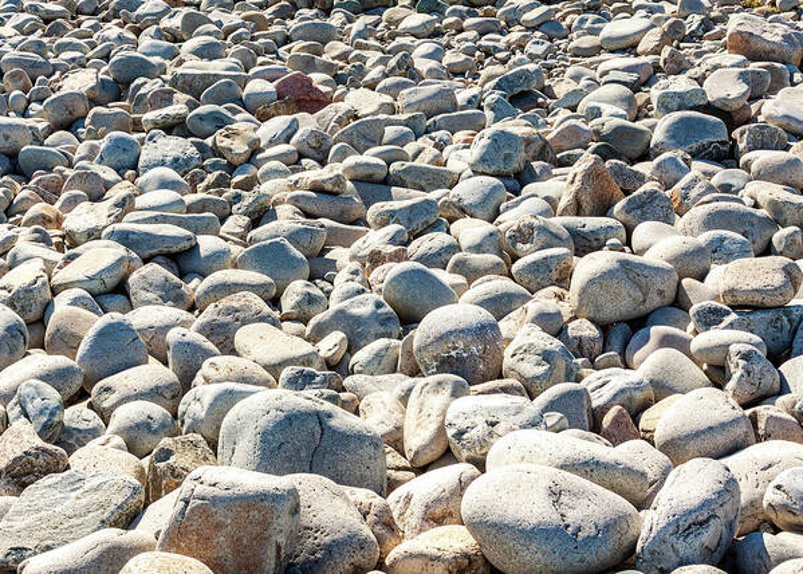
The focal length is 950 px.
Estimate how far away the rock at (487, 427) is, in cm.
359.4
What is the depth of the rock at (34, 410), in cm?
390.4
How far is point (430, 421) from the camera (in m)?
3.806
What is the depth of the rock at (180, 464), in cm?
348.0
